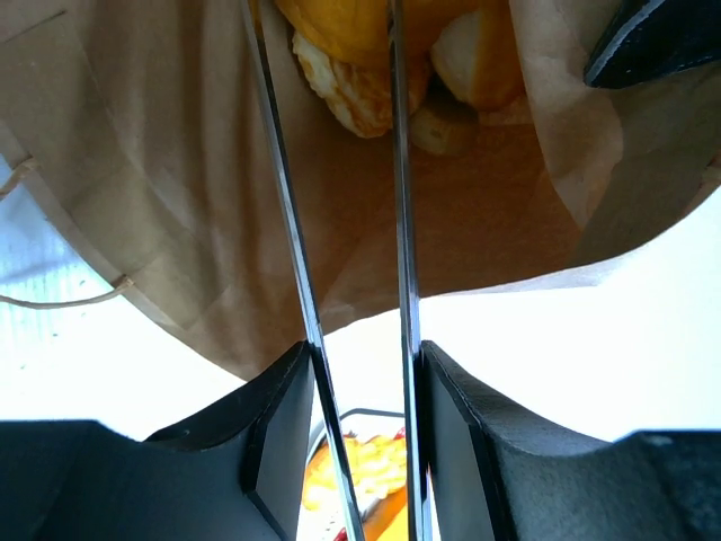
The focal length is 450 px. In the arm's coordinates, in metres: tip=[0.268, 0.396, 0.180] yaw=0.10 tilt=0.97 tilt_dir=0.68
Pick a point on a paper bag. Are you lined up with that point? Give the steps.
Paper bag: pixel (128, 96)
Spot straight below the gripper: (140, 235)
Gap right in the picture ≈ 0.005 m (measured parallel to the ground, though from here the point appears left of the landing spot)
Gap up in the picture ≈ 0.073 m
Picture right, in the arm's axes = (cos(yaw), sin(yaw)) = (cos(0.10), sin(0.10)) = (0.995, 0.100)
Picture up, in the arm's axes = (-sin(yaw), cos(yaw)) = (-0.100, 0.995)
Move = gap right * picture right + gap up * picture up = 0.005 * (0.995, 0.100) + 0.073 * (-0.100, 0.995) = (-0.002, 0.073) m
Target = tip + move = (0.268, 0.396) + (-0.002, 0.073) = (0.266, 0.469) m
Length of the move = sqrt((-0.002)^2 + 0.073^2) = 0.073 m
Lined up (within 0.02 m)? 0.073 >= 0.02, so no
